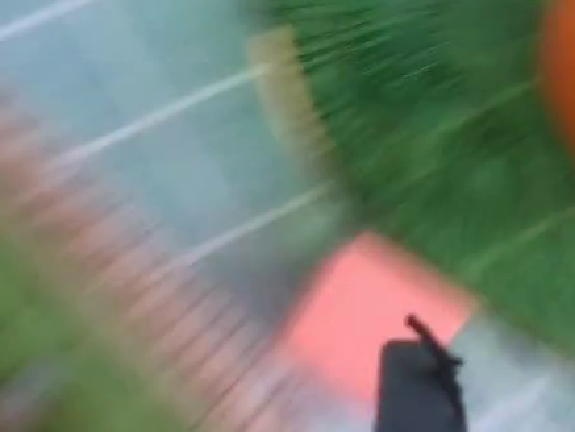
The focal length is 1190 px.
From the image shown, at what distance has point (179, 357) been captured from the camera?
0.701 feet

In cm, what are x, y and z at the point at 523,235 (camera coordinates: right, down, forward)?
(6.9, 0.6, 35.2)

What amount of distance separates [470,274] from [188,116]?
0.303 feet

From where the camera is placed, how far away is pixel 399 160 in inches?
13.71

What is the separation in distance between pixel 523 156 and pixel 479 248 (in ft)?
0.109

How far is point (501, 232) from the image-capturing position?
351 millimetres

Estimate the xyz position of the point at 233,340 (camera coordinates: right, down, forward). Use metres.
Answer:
(-0.015, 0.034, 0.328)

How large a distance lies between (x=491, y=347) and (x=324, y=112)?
0.088 m

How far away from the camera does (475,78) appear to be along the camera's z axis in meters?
0.361

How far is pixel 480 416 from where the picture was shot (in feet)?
1.137

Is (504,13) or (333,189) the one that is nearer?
(333,189)

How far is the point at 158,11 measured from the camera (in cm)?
34.3

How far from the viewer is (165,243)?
0.330 metres

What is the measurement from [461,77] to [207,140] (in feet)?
0.268

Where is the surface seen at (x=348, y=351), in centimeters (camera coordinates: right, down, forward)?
(1.5, 3.4, 30.4)

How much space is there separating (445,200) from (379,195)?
0.083 ft

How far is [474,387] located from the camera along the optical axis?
1.140 ft

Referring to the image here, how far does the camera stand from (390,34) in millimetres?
356
